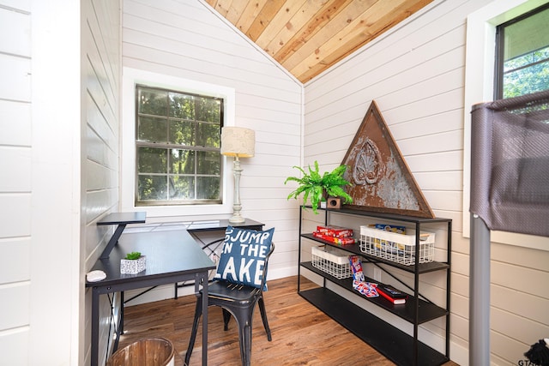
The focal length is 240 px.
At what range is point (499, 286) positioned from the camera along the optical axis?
58.5 inches

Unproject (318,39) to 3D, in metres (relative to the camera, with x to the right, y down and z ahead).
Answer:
(0.47, -1.52, 2.55)

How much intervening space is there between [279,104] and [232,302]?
2.44 meters

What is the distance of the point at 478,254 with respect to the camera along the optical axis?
0.65m

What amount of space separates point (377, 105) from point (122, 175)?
2.55m

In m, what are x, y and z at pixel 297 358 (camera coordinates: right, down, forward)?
(0.16, 1.24, 1.69)

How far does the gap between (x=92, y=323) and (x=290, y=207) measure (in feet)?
8.01

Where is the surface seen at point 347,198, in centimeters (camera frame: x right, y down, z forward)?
(68, 14, 224)

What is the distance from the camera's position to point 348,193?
250 cm

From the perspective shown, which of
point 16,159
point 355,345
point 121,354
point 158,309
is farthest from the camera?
point 158,309

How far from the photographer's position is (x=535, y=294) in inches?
53.1

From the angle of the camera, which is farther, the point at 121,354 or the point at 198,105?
the point at 198,105

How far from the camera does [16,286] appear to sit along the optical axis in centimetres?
77

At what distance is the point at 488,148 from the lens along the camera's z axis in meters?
0.64

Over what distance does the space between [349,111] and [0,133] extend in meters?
2.54

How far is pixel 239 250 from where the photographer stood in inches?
70.6

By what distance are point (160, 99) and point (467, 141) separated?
2.79 meters

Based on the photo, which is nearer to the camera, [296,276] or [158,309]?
[158,309]

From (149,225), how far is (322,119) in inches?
90.1

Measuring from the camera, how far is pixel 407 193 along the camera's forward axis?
1.92 m

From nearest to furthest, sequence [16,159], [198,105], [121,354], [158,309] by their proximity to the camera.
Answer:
1. [16,159]
2. [121,354]
3. [158,309]
4. [198,105]

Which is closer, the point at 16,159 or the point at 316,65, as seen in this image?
the point at 16,159

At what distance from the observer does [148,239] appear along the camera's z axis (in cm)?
184
